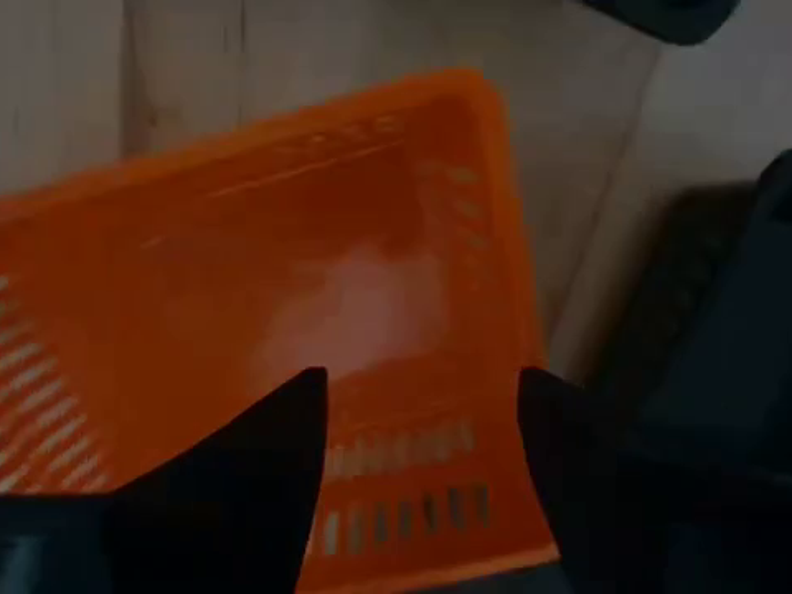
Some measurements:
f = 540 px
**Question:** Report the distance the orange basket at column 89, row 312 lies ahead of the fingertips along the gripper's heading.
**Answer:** 2.5 in

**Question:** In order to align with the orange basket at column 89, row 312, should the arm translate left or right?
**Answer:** Left

